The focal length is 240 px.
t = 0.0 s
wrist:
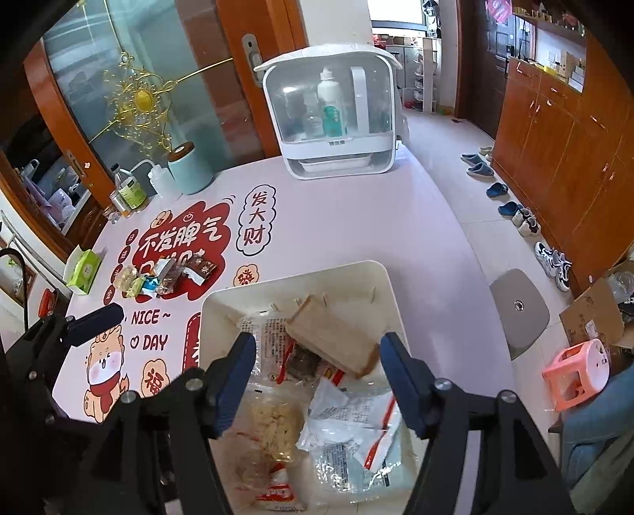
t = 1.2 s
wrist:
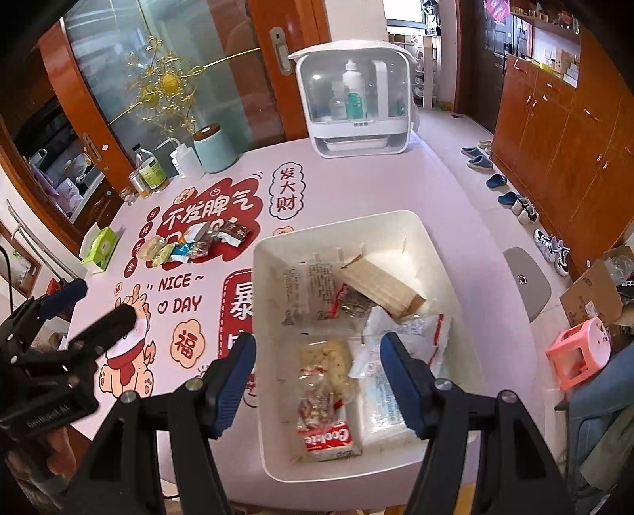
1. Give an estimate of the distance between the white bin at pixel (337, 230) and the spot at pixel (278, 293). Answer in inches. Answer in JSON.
{"estimate_in": 4.9}
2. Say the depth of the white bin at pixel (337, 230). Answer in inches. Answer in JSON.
{"estimate_in": 13.7}
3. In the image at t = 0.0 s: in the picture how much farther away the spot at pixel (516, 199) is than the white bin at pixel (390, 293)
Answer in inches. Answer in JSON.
{"estimate_in": 41.8}
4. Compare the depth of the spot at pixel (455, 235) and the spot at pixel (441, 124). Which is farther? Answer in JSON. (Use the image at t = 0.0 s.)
{"estimate": "spot at pixel (441, 124)"}
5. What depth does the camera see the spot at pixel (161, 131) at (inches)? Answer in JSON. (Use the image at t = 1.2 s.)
{"estimate_in": 23.8}
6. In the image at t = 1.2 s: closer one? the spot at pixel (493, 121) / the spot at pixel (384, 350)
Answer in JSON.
{"estimate": "spot at pixel (384, 350)"}
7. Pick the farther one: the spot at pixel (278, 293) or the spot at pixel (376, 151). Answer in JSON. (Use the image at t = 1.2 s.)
{"estimate": "spot at pixel (376, 151)"}
